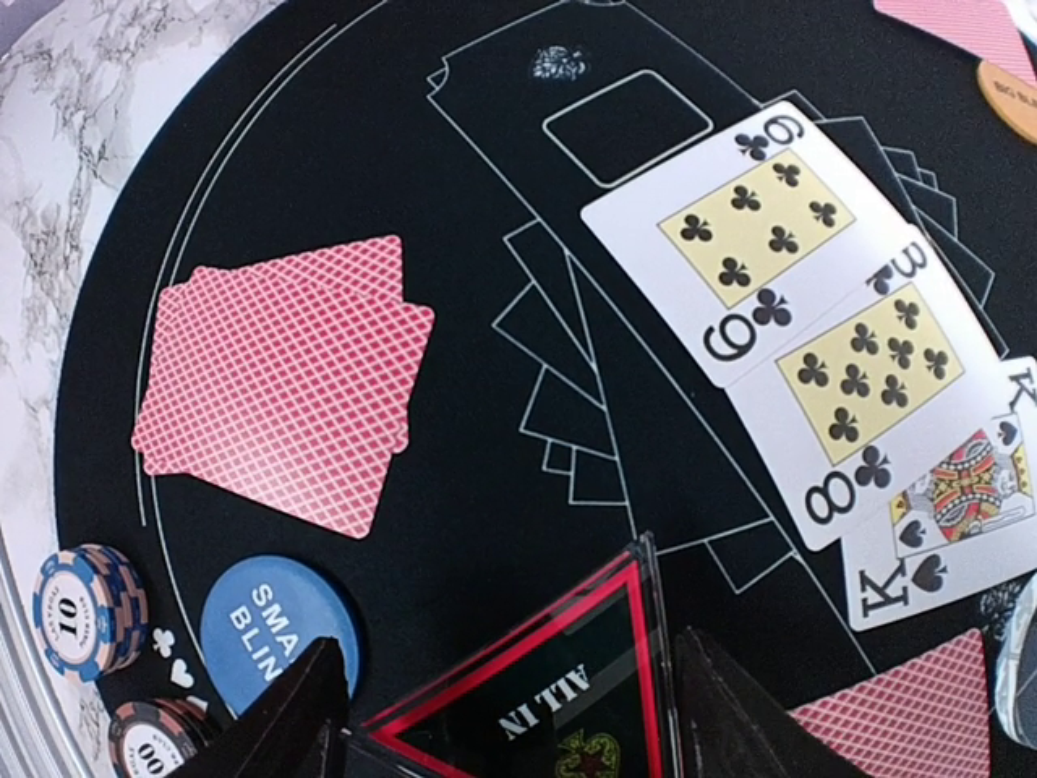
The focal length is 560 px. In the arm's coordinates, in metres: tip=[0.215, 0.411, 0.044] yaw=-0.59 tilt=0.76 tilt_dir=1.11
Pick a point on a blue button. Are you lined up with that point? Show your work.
Blue button: pixel (271, 607)
Spot straight below the gripper: (511, 668)
Gap right in the image ≈ -0.065 m
Gap up in the image ≈ 0.006 m
Image right, in the arm's axes = (cos(yaw), sin(yaw)) = (cos(-0.59), sin(-0.59)) = (0.831, -0.556)
Image up, in the arm's axes = (-sin(yaw), cos(yaw)) = (0.556, 0.831)
Move = gap right × image right + gap up × image up = -0.065 × (0.831, -0.556) + 0.006 × (0.556, 0.831) = (-0.051, 0.041) m
Target = tip + move = (0.215, 0.411) + (-0.051, 0.041) = (0.164, 0.452) m
Length of the move = √((-0.051)² + 0.041²) = 0.065 m
Lined up (within 0.02 m)? 0.065 ≥ 0.02, so no
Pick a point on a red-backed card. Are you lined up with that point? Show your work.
Red-backed card: pixel (913, 722)
Spot straight below the gripper: (511, 668)
Gap right in the image ≈ 0.102 m
Gap up in the image ≈ -0.034 m
Image right, in the arm's axes = (cos(yaw), sin(yaw)) = (cos(-0.59), sin(-0.59)) = (0.831, -0.556)
Image up, in the arm's axes = (-sin(yaw), cos(yaw)) = (0.556, 0.831)
Move = gap right × image right + gap up × image up = 0.102 × (0.831, -0.556) + (-0.034) × (0.556, 0.831) = (0.066, -0.085) m
Target = tip + move = (0.215, 0.411) + (0.066, -0.085) = (0.281, 0.326) m
Length of the move = √(0.066² + (-0.085)²) = 0.108 m
Lined up (within 0.02 m)? 0.108 ≥ 0.02, so no
